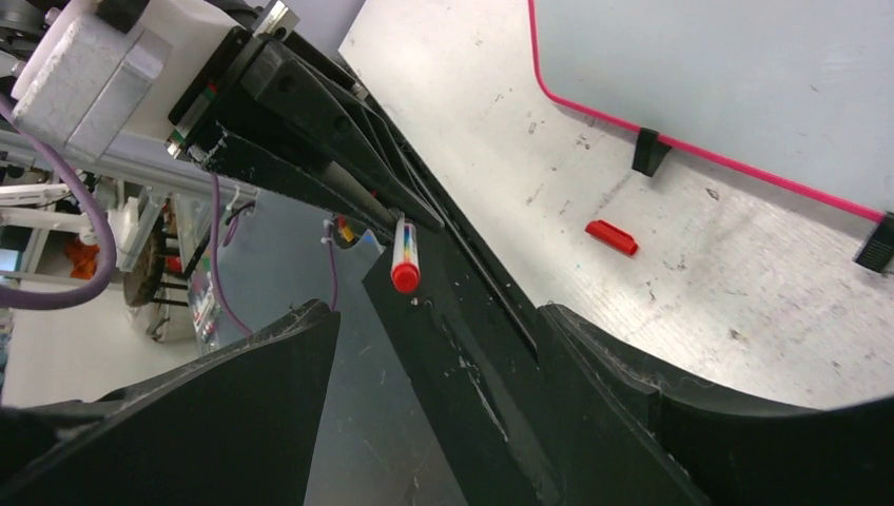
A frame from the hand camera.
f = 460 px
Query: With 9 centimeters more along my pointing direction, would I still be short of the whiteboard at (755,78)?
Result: yes
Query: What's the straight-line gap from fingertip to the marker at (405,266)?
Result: Roughly 2.6 centimeters.
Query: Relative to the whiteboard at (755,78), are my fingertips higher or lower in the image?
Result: The fingertips are lower in the image.
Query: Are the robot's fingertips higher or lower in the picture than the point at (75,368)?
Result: In the picture, the robot's fingertips appear higher than the point at (75,368).
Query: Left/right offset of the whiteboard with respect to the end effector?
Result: I'd say 17.1 centimeters to the right.
